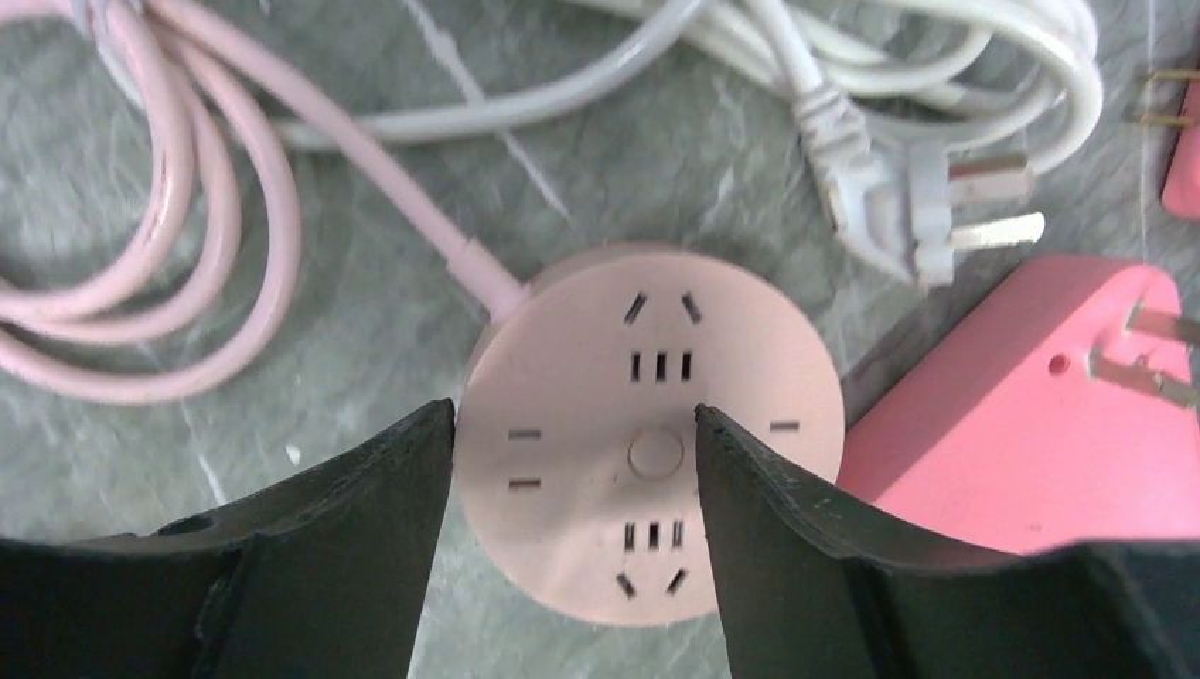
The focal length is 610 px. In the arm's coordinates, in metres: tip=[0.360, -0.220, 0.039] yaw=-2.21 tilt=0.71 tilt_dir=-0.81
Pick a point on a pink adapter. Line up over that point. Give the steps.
Pink adapter: pixel (1022, 449)
Spot straight below the gripper: (573, 414)
Offset right in the picture ≈ 0.122 m
Offset up in the picture ≈ -0.013 m
Picture right, in the arm's axes = (cos(yaw), sin(yaw)) = (cos(-2.21), sin(-2.21)) = (-0.597, -0.803)
Picture up, in the arm's axes = (-sin(yaw), cos(yaw)) = (0.803, -0.597)
Move = offset right × picture right + offset up × picture up = 0.122 × (-0.597, -0.803) + (-0.013) × (0.803, -0.597) = (-0.083, -0.090) m
New position = tip + move = (0.360, -0.220) + (-0.083, -0.090) = (0.277, -0.310) m
Distance to move = √((-0.083)² + (-0.090)²) = 0.122 m
Lined up before moving (within 0.02 m)? 0.122 ≥ 0.02, so no
